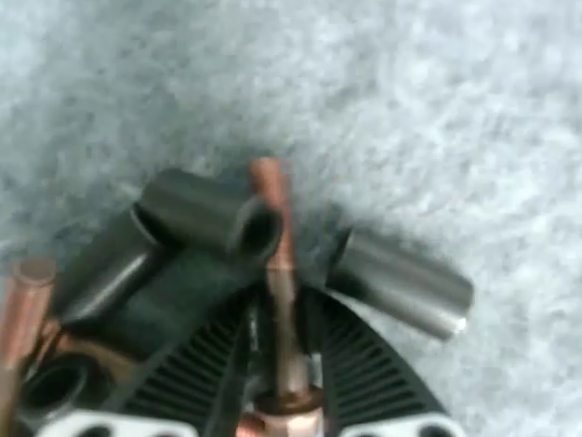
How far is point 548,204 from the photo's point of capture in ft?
0.362

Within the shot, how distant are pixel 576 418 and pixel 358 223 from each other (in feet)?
0.278

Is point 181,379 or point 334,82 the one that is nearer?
point 181,379

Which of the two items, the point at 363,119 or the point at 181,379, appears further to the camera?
the point at 363,119

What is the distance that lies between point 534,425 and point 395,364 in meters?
0.061

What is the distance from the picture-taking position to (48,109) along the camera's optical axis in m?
0.111

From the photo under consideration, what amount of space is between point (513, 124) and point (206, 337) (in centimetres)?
9.4

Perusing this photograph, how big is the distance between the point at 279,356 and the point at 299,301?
1.5 cm

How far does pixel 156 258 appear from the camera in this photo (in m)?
0.106

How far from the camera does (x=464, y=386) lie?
119 millimetres

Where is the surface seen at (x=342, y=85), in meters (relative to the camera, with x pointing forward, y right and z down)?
(0.108, 0.013, -0.034)

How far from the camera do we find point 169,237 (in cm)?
10.6

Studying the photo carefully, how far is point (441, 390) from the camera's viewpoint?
4.73 inches

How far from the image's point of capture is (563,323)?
114 mm

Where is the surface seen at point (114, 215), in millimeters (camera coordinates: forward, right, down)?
(114, -47, -1)

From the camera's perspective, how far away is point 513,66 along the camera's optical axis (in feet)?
0.347
